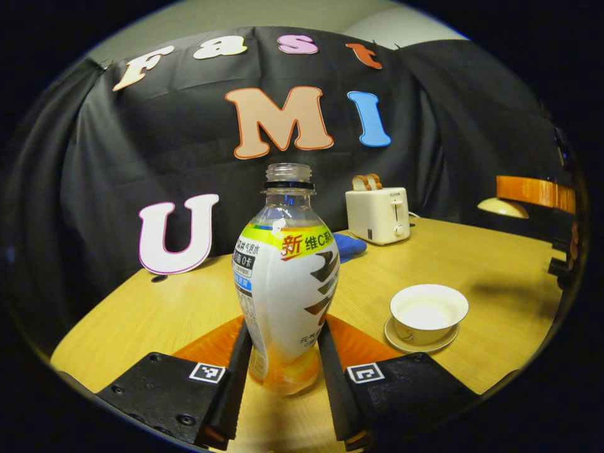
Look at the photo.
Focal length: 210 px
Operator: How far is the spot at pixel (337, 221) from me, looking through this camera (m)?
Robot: Approximately 0.741 m.
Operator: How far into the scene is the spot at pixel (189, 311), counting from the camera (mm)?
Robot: Depth: 281 mm.
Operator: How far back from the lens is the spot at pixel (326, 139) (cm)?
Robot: Estimated at 67.1 cm.
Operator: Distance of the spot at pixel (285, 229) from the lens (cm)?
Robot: It's roughly 9.3 cm from the lens.
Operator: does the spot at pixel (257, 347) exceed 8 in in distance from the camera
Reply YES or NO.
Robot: NO
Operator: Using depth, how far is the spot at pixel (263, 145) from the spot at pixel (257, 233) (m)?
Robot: Around 0.614 m.
